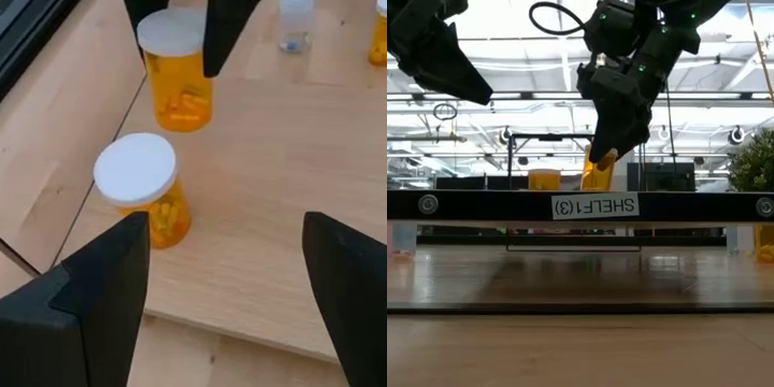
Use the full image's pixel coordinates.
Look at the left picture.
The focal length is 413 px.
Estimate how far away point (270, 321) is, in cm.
22.4
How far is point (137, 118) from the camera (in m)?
0.335
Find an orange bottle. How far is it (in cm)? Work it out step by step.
Position in the image: (178, 72)
Edges: (169, 7), (183, 132)
Span in pixels = √((183 - 169)² + (132 - 7)²) = 126 px
Physical span ≈ 7.9 cm
Distance from the camera = focal length · physical span / span in pixels = 413 · 7.9 / 126 = 25.9 cm
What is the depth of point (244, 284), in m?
0.239
